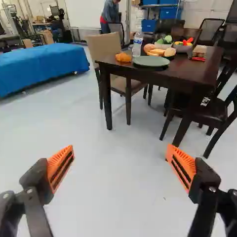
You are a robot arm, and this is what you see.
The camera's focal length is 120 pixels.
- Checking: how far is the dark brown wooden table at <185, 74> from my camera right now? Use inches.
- About 26.3 in
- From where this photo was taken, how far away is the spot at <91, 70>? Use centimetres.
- About 295.9 cm
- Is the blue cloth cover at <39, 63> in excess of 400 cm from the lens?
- No
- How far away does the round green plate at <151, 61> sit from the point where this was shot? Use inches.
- About 33.1 in
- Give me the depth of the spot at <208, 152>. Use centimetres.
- About 103.7 cm
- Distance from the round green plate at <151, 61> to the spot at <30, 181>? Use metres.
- About 0.917 m
